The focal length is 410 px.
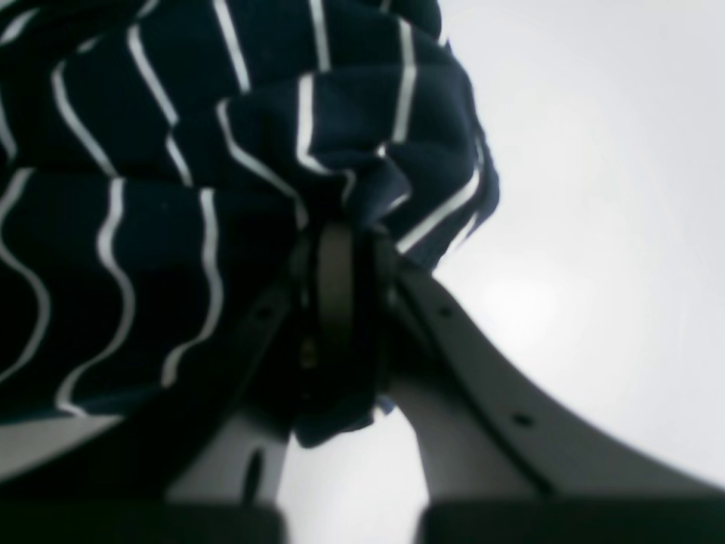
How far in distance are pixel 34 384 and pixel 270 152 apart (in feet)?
0.362

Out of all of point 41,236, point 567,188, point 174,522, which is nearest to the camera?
point 174,522

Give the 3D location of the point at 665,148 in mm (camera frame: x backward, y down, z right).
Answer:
(-215, -64, 156)

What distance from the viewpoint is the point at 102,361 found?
13.7cm

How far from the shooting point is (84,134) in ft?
0.433

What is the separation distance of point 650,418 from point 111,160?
278 mm

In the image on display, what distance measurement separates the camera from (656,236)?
0.717ft

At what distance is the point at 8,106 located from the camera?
0.128 meters

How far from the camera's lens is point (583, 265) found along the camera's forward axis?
212mm

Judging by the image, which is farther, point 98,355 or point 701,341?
point 701,341

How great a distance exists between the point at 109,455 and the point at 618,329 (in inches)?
9.26

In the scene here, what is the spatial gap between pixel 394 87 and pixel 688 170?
179 mm

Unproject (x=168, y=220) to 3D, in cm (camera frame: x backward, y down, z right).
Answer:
(-13.4, -1.7, -6.3)

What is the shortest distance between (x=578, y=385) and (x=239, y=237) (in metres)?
0.185

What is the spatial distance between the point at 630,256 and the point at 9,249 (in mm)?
266

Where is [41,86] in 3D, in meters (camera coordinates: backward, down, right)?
(-0.128, -0.059, -0.102)

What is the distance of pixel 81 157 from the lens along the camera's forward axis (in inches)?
5.23

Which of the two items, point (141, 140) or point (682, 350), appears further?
point (682, 350)

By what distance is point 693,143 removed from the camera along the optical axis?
21.7 cm

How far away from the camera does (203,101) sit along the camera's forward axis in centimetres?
13.7

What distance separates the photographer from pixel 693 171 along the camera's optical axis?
219mm

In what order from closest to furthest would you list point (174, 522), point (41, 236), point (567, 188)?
point (174, 522) → point (41, 236) → point (567, 188)

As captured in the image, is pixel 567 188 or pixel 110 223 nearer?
pixel 110 223
